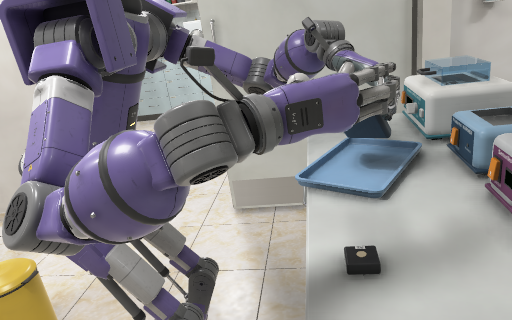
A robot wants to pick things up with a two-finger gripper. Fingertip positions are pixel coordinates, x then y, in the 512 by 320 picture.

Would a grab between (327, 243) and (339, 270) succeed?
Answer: No

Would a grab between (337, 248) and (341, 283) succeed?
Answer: No

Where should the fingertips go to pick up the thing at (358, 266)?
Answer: [[336, 264], [388, 262]]

